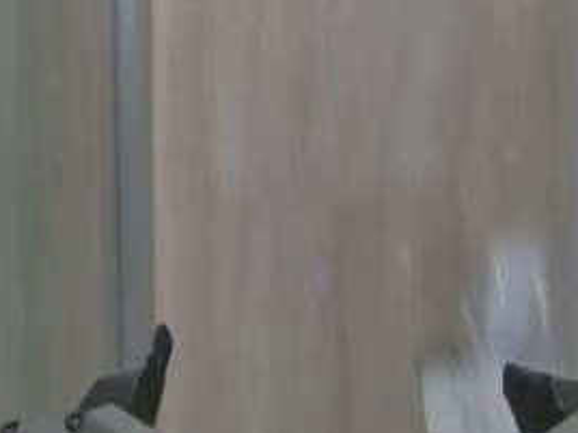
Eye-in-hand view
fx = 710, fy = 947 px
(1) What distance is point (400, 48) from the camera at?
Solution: 30.5 inches.
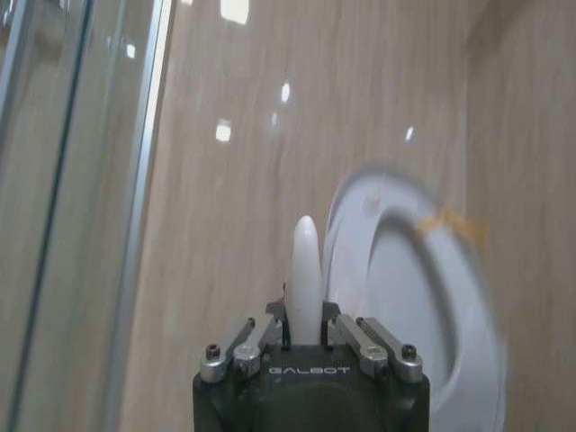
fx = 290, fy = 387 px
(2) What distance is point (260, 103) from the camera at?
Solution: 36.4 inches.
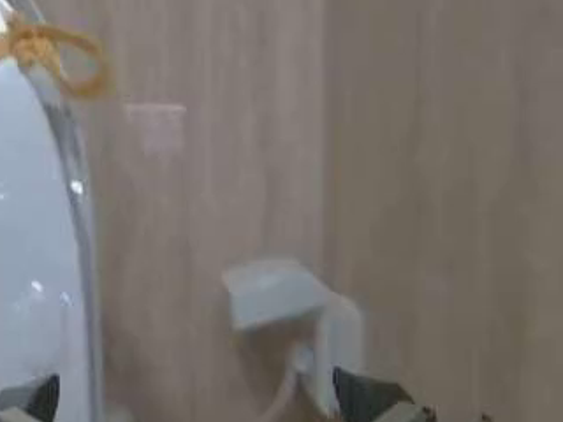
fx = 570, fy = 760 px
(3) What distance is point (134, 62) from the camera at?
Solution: 28.6 inches.
